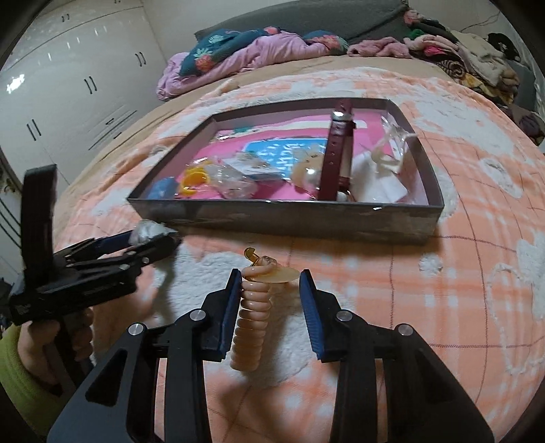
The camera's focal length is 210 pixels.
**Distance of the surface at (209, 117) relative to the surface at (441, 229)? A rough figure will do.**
That's roughly 38 cm.

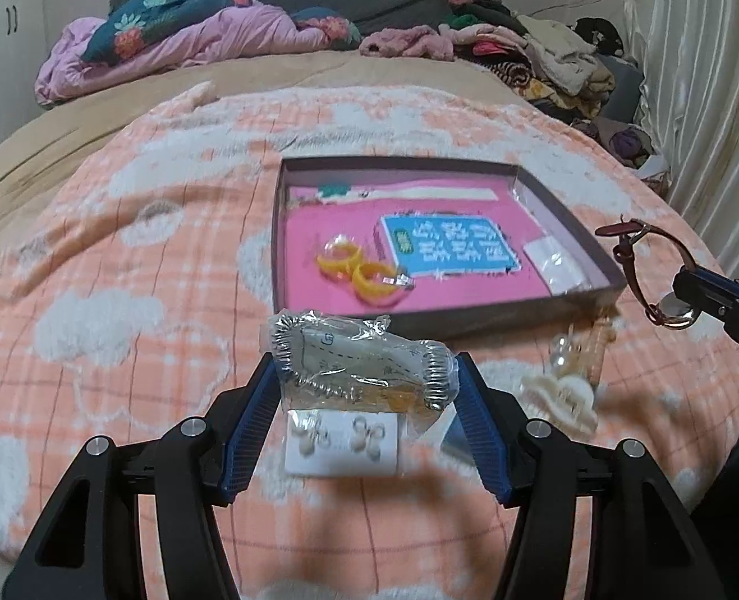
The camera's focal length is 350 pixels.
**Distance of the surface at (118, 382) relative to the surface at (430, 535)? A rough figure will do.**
That's roughly 22 cm.

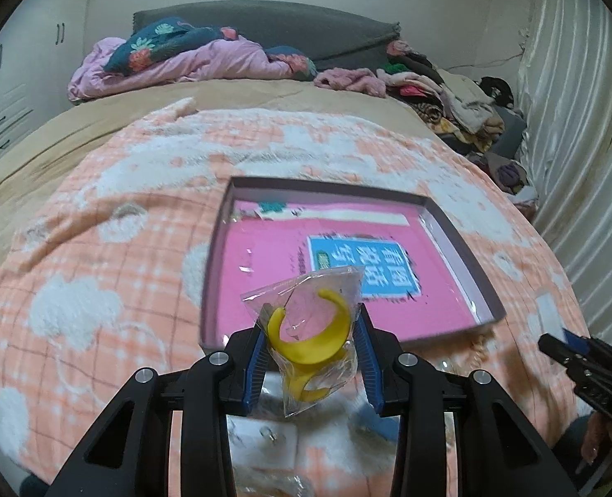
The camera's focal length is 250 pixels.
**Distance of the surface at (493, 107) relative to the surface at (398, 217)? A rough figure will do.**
That's roughly 191 cm.

